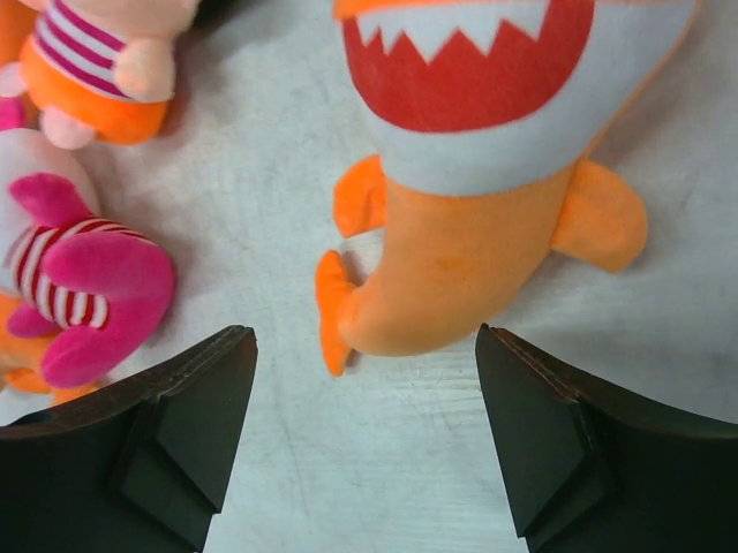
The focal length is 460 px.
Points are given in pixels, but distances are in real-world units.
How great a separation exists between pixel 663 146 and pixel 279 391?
230mm

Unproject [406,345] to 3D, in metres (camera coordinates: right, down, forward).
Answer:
(0.017, 0.030, 0.197)

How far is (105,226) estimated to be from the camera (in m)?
0.28

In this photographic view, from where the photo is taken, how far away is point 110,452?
0.219 ft

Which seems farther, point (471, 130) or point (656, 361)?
point (656, 361)

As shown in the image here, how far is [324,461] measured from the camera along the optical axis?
0.862ft

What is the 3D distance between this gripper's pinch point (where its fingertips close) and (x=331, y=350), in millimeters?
91

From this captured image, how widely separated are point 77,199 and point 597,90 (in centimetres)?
29.1

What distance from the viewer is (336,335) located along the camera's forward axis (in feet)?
0.75

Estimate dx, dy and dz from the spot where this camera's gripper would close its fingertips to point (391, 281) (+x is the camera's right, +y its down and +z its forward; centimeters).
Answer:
(1.3, -1.6, 2.9)

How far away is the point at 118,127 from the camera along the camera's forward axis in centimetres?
26.7

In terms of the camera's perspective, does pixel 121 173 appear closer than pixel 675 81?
No

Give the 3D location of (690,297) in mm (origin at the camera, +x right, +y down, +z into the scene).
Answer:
(126, 9, 175)

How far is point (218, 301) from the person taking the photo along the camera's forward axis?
295 mm

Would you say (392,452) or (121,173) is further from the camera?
(121,173)

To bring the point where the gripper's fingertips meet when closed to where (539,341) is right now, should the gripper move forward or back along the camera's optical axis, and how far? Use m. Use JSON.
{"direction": "forward", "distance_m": 0.053}

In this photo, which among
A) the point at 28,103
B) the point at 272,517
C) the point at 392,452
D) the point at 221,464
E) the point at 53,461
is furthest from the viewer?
the point at 28,103

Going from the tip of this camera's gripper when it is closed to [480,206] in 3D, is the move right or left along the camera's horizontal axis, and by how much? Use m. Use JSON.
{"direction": "right", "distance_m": 0.040}

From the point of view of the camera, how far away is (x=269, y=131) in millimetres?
268

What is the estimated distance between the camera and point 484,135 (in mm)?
129

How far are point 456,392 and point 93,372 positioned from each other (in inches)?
8.78

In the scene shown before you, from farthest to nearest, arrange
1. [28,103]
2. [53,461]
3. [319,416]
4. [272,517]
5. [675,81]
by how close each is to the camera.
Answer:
[28,103] → [272,517] → [319,416] → [675,81] → [53,461]

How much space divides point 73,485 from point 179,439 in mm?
33

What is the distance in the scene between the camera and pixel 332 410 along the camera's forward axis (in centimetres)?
25.8

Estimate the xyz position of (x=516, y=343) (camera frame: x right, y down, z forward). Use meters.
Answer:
(0.041, 0.019, 0.123)

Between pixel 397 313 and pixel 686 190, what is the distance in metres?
0.12

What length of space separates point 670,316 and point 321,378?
17.3cm
